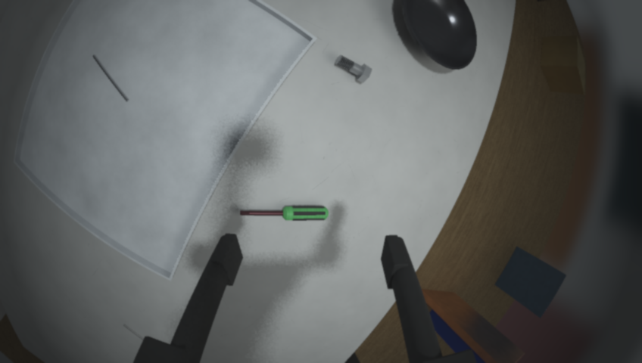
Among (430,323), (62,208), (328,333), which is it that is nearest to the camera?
(430,323)

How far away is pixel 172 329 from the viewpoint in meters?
0.252

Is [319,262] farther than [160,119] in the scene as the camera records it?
Yes

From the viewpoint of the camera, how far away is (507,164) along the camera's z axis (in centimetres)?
136.5

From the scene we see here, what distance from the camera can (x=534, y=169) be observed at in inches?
62.09

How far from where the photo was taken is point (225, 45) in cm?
18.8

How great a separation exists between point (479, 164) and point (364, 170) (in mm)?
1360

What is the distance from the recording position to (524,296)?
4.952 ft

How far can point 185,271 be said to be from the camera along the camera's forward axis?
0.238 metres

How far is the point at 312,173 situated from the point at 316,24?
0.165m

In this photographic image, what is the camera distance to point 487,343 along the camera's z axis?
0.864 meters

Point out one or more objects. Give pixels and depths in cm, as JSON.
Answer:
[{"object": "tray", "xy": [166, 119], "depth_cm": 19.0}, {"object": "bolt", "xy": [355, 68], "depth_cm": 22.2}, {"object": "screwdriver", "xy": [294, 213], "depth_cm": 24.3}, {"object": "bowl", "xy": [442, 30], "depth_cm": 25.0}]

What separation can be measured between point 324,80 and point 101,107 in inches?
9.69

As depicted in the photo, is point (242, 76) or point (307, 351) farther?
point (307, 351)

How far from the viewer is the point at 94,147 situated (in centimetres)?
16.7

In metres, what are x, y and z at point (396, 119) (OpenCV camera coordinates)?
(0.092, -0.076, 0.268)

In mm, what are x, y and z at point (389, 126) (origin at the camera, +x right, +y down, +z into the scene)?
(82, -66, 268)

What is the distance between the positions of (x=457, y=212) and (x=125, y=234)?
1531 mm
